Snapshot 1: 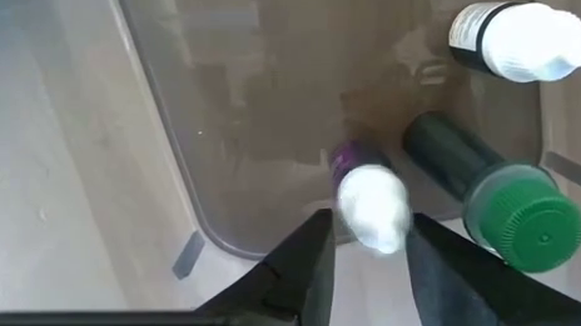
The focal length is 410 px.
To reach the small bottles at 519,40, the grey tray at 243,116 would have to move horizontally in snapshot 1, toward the right.
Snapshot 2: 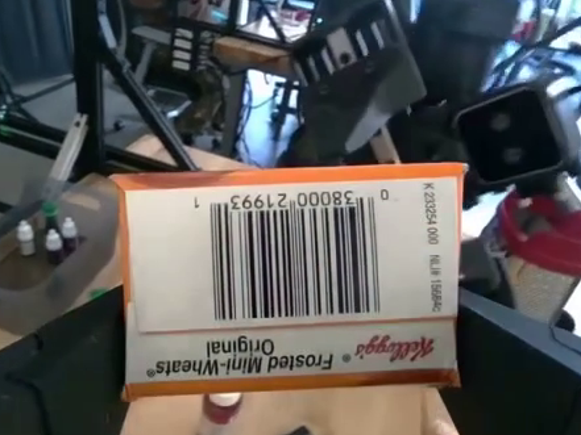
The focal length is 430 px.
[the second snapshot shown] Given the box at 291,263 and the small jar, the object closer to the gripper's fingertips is the box.
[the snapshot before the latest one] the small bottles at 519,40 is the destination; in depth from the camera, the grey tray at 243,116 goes closer
